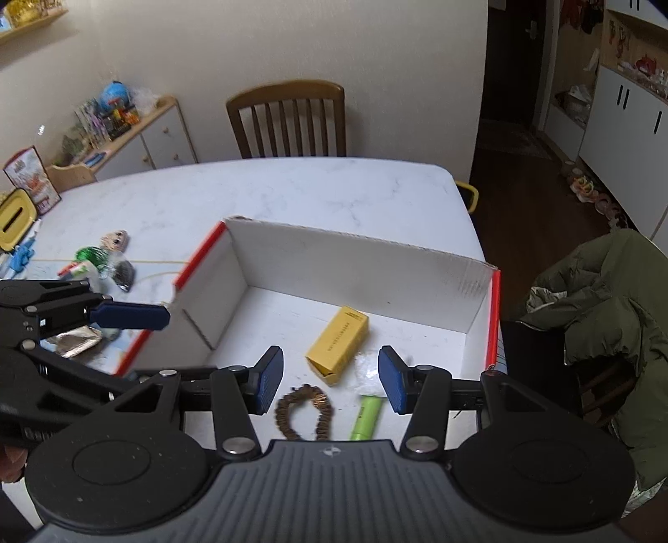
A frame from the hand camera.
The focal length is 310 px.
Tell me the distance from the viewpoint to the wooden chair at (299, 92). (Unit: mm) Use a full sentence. Along the camera's viewing axis, the wooden chair at (299, 92) is 974 mm out.
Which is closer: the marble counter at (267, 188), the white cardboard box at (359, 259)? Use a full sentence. Comparing the marble counter at (267, 188) and the white cardboard box at (359, 259), the smaller distance from the camera belongs to the white cardboard box.
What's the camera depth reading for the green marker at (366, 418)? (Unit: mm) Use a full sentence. The distance from the camera to the green marker at (366, 418) is 260 mm.
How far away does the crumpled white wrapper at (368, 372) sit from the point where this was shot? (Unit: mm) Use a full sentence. From the lens, the crumpled white wrapper at (368, 372) is about 287 mm away.
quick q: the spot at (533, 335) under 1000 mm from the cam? yes
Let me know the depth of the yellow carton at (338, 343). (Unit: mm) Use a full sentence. The distance between the lens and the yellow carton at (338, 343) is 292 mm.
